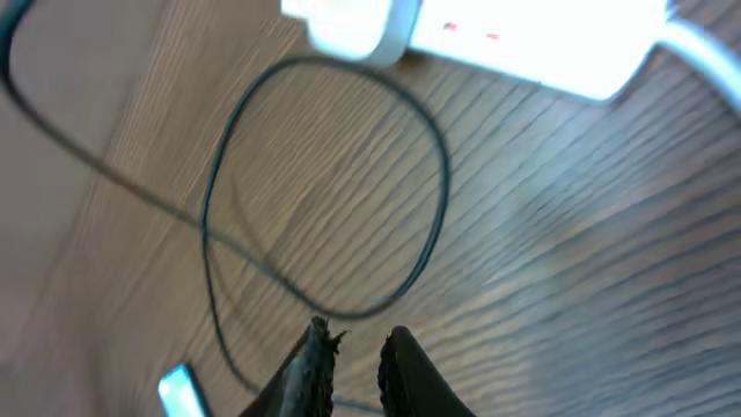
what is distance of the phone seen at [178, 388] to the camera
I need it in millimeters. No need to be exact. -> 398
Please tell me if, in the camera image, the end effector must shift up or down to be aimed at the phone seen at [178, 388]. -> down
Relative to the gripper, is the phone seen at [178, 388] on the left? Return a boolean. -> true
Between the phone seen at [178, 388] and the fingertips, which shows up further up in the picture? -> the fingertips
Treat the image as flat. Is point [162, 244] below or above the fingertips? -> above
